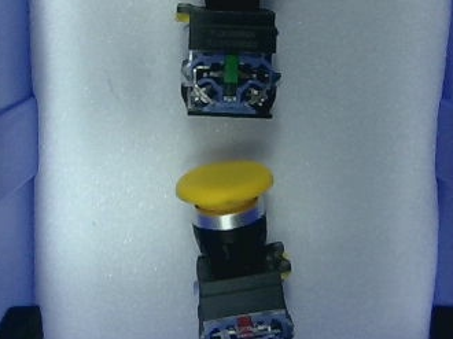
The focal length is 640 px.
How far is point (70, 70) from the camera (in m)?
0.27
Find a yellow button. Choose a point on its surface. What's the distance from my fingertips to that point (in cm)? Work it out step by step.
Where the fingertips would meet: at (242, 318), depth ≈ 16.0 cm
Yellow button: at (227, 187), depth ≈ 24.3 cm
Forward = object depth - fingertip depth = 24.3 - 16.0 = 8.3 cm
Right of the fingertips ≈ 0.1 cm
Down from the fingertips ≈ -2.0 cm
Distance = sqrt(forward^2 + right^2 + down^2) = sqrt(8.3^2 + 0.1^2 + (-2.0)^2) = 8.5 cm
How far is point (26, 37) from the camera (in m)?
0.26
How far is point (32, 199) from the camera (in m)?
0.27
